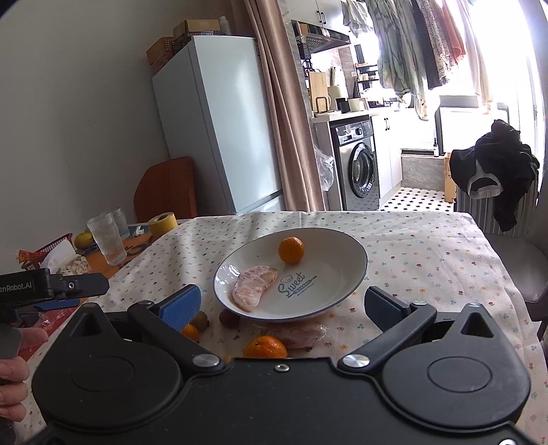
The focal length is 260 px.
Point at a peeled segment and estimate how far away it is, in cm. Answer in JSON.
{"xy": [253, 284], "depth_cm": 32.9}
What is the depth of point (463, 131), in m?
1.911
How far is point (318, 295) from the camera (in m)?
0.309
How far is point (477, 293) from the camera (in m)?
0.235
